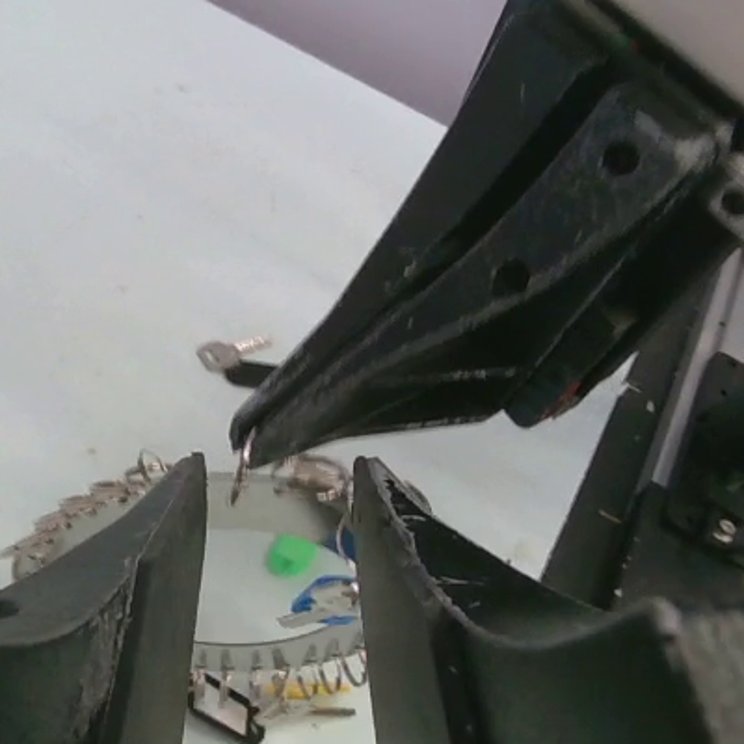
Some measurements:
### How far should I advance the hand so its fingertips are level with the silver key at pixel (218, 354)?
9.3 in.

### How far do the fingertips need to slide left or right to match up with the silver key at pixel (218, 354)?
Left 1.6 in.

